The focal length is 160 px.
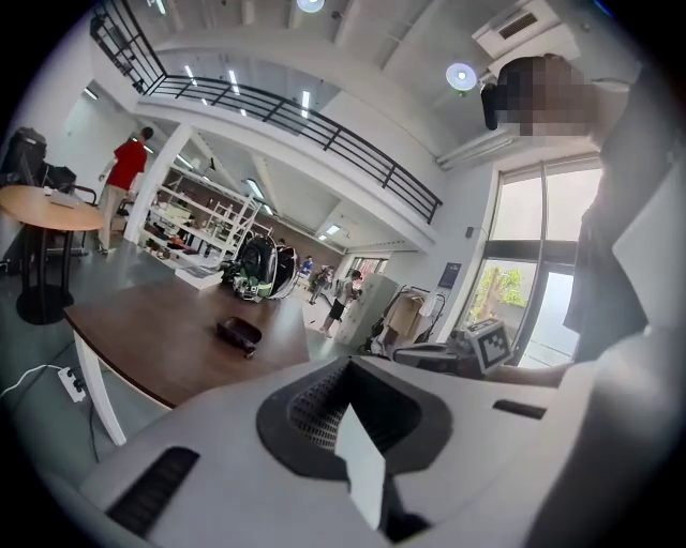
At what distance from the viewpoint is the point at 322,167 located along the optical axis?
7.838 ft

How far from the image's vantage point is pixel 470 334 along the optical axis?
22.1 centimetres

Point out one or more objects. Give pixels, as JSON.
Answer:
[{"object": "tabletop", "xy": [238, 333]}]

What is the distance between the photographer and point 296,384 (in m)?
0.070

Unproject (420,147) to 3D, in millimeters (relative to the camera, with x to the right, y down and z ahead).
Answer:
(1784, -3078, 3079)

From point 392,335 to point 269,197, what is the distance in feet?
17.116

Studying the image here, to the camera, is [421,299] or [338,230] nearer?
[421,299]

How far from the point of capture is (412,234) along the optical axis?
2982mm

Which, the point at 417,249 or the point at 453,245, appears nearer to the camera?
the point at 453,245

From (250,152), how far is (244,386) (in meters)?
3.626

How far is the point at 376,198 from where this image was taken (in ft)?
8.788

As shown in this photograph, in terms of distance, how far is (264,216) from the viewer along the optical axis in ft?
17.726

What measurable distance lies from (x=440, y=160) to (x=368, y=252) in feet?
11.089

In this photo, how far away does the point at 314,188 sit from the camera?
134.46 inches

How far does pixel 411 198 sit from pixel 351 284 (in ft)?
7.614

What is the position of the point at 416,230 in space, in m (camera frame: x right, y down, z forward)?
(1.385, -0.883, 2.990)

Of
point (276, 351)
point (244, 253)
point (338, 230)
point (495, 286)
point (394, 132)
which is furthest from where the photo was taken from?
point (338, 230)

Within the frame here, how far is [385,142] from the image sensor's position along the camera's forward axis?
282.8 cm
